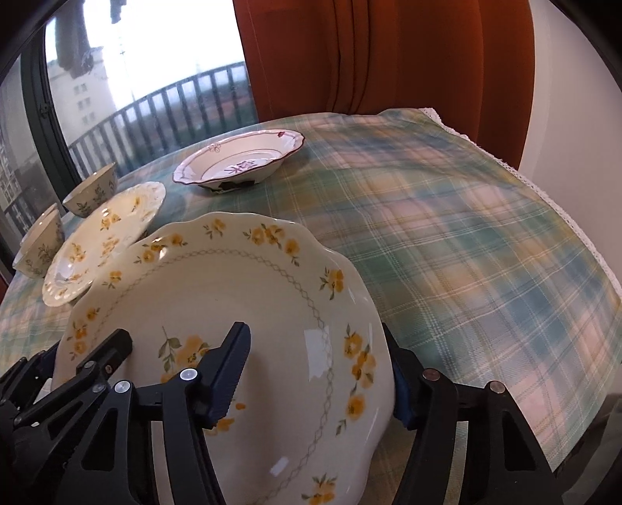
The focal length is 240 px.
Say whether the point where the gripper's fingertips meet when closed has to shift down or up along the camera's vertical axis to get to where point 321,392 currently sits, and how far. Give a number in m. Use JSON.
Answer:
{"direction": "down", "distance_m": 0.019}

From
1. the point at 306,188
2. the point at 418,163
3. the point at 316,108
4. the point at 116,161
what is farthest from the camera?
the point at 116,161

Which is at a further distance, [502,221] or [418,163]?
[418,163]

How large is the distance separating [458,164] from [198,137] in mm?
2034

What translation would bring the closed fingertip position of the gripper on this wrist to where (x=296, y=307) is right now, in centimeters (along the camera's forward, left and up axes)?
(-0.1, 0.8, 1.4)

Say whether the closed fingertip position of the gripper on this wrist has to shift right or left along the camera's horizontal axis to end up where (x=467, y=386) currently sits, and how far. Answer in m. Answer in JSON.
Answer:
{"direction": "right", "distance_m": 0.059}

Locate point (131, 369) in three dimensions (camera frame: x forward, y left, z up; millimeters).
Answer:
(114, 116, -68)

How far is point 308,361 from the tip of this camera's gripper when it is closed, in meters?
0.02

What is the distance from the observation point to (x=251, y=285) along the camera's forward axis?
0.14 m

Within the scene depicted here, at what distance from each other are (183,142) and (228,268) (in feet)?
6.87

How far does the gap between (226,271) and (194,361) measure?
0.06 metres

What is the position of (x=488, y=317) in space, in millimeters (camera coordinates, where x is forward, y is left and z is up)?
(121, -116, -34)

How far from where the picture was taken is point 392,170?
242mm

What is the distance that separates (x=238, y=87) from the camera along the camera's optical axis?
1.44m

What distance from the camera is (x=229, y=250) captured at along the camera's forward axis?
15.8 cm

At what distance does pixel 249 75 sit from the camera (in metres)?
0.37

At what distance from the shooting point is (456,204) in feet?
0.66

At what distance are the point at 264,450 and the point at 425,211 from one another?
0.21 m

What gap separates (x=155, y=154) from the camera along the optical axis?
1.63 meters

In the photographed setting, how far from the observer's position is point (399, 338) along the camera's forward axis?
12.3 cm

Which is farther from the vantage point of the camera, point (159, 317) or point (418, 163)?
point (418, 163)

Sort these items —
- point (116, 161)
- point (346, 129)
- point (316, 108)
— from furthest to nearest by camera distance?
point (116, 161) > point (316, 108) > point (346, 129)

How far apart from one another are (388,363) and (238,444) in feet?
0.26

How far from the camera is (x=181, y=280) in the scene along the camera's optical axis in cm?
15.2

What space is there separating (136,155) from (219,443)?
7.779ft

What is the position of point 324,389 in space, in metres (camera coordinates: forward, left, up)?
(0.096, -0.007, -0.054)

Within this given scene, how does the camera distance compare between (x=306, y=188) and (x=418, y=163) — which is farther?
(x=418, y=163)
